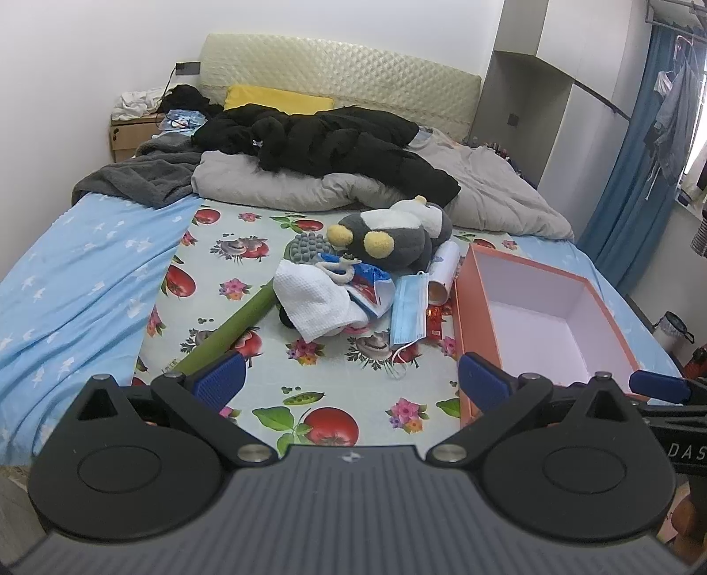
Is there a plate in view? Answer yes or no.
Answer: no
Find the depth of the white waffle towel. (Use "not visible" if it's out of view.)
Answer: 476 mm
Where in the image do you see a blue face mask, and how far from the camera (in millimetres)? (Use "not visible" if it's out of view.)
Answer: (x=408, y=310), 566 mm
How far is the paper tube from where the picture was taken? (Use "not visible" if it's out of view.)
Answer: 647 mm
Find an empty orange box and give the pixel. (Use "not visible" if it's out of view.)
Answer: (x=467, y=319)
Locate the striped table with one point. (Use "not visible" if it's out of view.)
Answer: not visible
